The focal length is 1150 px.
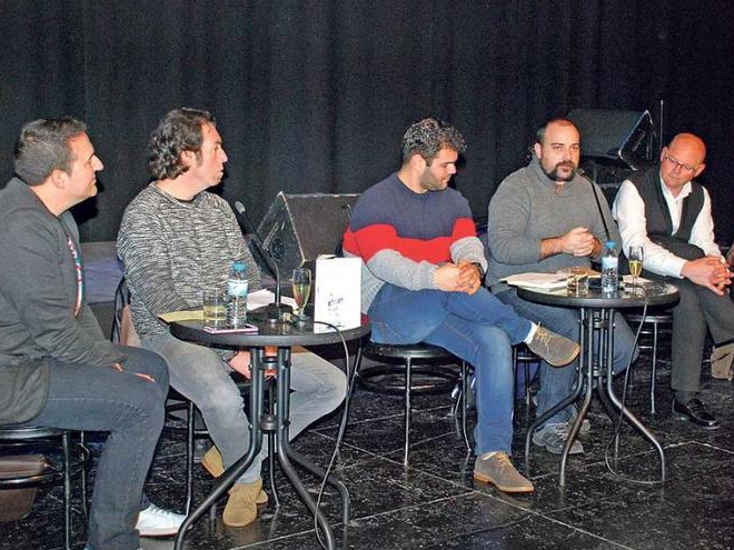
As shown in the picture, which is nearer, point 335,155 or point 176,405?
point 176,405

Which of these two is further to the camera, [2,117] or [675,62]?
[675,62]

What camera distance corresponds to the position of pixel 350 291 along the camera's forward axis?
3249mm

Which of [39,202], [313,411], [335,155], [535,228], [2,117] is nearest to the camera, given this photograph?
[39,202]

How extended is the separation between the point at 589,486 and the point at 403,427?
99 centimetres

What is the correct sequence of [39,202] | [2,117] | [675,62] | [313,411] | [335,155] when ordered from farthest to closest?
[675,62], [335,155], [2,117], [313,411], [39,202]

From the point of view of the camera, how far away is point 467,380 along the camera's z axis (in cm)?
445

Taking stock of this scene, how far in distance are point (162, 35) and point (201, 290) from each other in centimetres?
252

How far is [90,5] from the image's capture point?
545 cm

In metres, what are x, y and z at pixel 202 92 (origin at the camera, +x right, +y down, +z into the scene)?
(-0.83, -0.93, 5.87)

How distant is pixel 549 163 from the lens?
4.39 m

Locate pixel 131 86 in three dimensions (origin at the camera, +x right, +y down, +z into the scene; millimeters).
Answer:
(-1140, -917, 5621)

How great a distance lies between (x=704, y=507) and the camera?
12.2 ft

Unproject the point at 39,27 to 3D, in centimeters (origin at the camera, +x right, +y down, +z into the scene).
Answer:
(-150, -114, 533)

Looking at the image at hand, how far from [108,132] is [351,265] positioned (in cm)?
270

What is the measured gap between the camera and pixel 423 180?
4128mm

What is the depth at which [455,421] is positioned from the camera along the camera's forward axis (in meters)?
4.65

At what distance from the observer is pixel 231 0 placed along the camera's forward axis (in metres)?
5.93

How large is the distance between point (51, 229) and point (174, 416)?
1.13 metres

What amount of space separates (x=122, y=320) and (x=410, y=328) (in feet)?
3.20

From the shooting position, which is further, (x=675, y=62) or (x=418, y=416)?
(x=675, y=62)

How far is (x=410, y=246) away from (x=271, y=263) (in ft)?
3.22

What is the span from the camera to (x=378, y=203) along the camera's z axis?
406 cm
